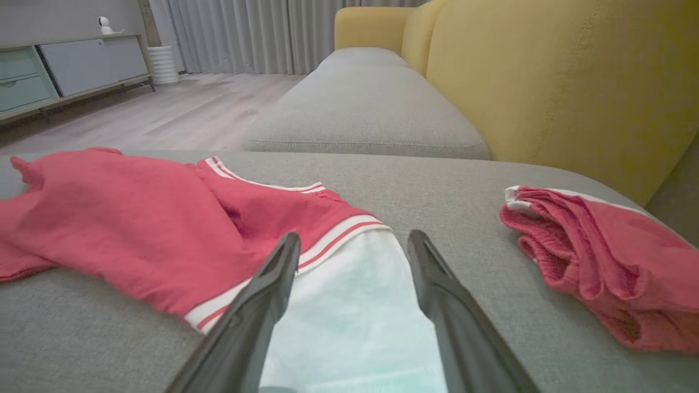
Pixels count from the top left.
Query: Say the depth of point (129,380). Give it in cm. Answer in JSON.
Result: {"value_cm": 14.0}
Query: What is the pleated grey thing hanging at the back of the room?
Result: A curtain
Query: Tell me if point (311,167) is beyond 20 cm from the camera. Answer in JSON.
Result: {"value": true}
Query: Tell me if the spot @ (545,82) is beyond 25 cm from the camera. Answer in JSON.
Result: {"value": true}
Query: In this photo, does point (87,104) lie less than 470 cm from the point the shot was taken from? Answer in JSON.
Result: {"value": true}
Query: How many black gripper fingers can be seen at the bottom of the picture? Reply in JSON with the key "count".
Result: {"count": 2}
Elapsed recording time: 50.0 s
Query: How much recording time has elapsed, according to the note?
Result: 50.0 s
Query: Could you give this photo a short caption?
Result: Clothes on a grey and yellow sofa
